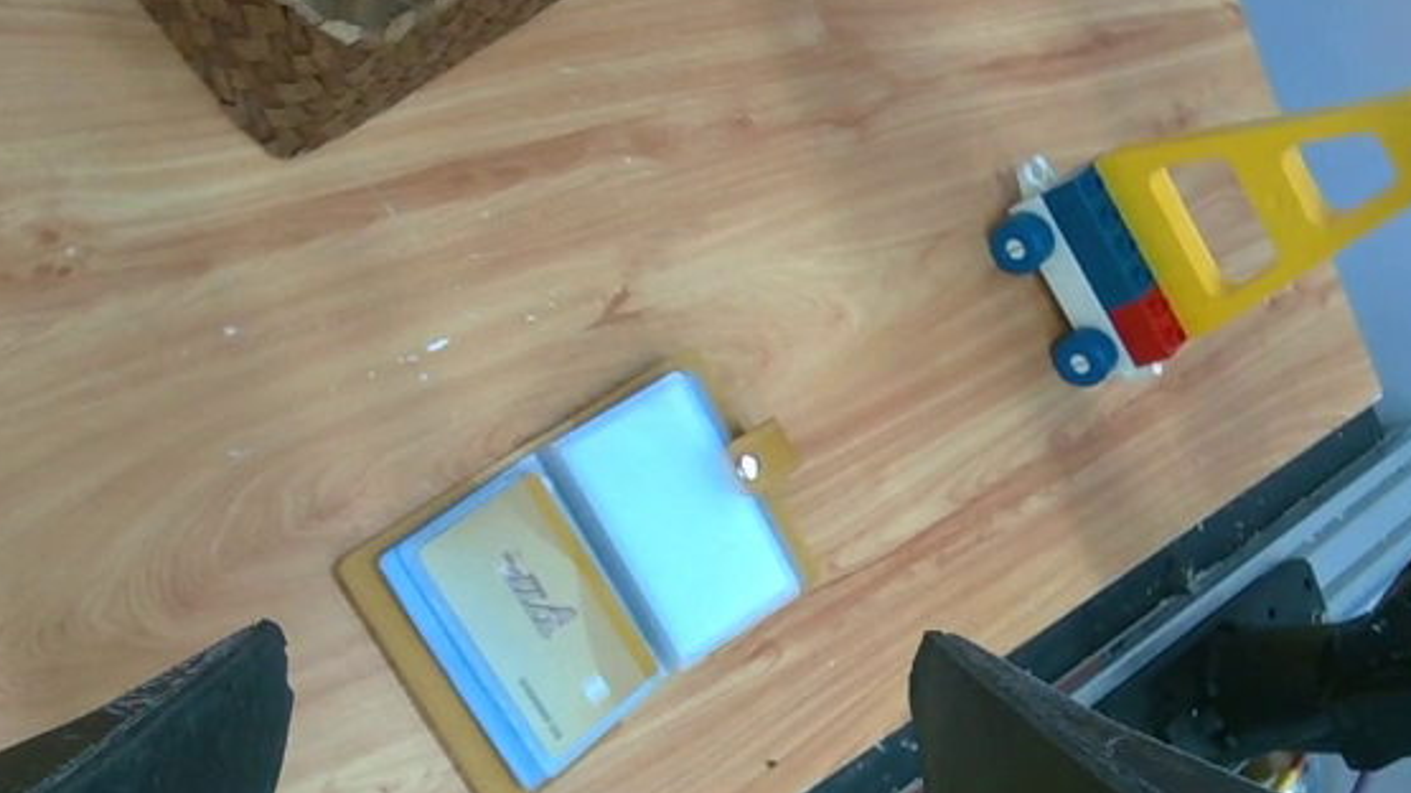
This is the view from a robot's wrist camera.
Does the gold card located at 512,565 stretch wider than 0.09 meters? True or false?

False.

